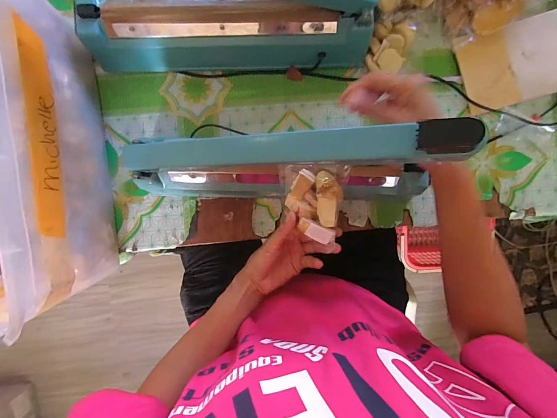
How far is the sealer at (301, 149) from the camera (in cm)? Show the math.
Edges: (126, 170), (484, 145)
True size ≈ 41.4 cm
Apparent size = √((484 - 126)² + (170 - 145)²) = 359 px
Focal length ≈ 310 px
Distance from the camera = focal length × true size / apparent size = 310 × 41.4 / 359 = 35.7 cm
